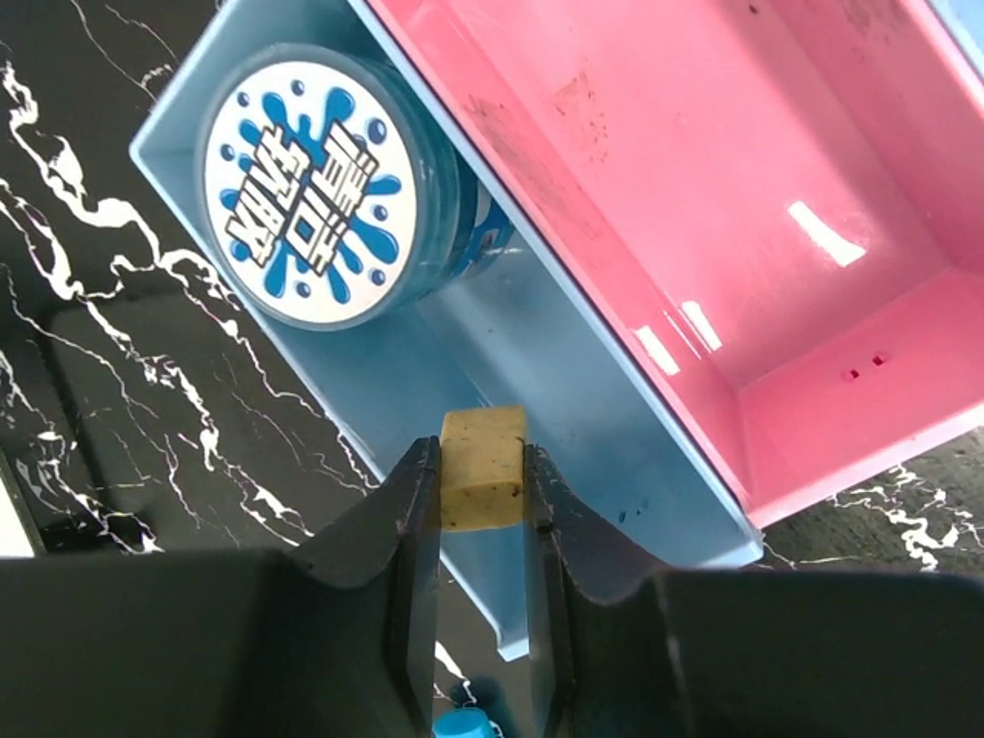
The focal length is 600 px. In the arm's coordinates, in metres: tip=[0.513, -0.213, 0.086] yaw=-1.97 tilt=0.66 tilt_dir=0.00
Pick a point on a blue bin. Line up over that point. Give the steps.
Blue bin: pixel (515, 362)
Going straight down, the gripper lands at: (486, 452)
Error right in the image ≈ -0.010 m (measured parallel to the ground, though from here the point appears right of the landing spot)
Error up in the image ≈ 0.006 m
Image right, in the arm's axes = (cos(yaw), sin(yaw)) = (cos(-1.97), sin(-1.97)) = (-0.389, -0.921)
Image up, in the arm's axes = (-sin(yaw), cos(yaw)) = (0.921, -0.389)
Move = error right × image right + error up × image up = -0.010 × (-0.389, -0.921) + 0.006 × (0.921, -0.389) = (0.009, 0.007) m
Target = tip + move = (0.513, -0.213) + (0.009, 0.007) = (0.522, -0.206) m
Distance to move = √(0.009² + 0.007²) = 0.011 m
Lined up already (within 0.02 m)? 0.011 < 0.02, so yes
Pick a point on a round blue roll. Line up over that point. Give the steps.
Round blue roll: pixel (315, 188)
Going straight down, the gripper lands at: (486, 452)
Error right in the image ≈ -0.039 m
Error up in the image ≈ 0.063 m
Image right, in the arm's axes = (cos(yaw), sin(yaw)) = (cos(-1.97), sin(-1.97)) = (-0.389, -0.921)
Image up, in the arm's axes = (-sin(yaw), cos(yaw)) = (0.921, -0.389)
Move = error right × image right + error up × image up = -0.039 × (-0.389, -0.921) + 0.063 × (0.921, -0.389) = (0.073, 0.011) m
Target = tip + move = (0.513, -0.213) + (0.073, 0.011) = (0.586, -0.202) m
Distance to move = √(0.073² + 0.011²) = 0.074 m
Lined up already (within 0.02 m)? 0.074 ≥ 0.02, so no
